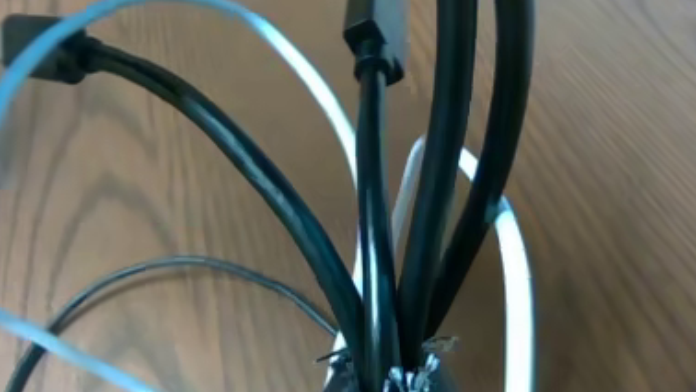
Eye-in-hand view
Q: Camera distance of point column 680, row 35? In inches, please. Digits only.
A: 18.1
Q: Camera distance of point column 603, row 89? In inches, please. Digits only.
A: 16.6
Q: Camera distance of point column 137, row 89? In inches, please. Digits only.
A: 17.6
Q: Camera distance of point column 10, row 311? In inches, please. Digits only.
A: 12.8
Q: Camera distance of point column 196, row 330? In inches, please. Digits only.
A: 12.3
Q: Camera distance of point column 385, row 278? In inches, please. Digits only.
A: 3.9
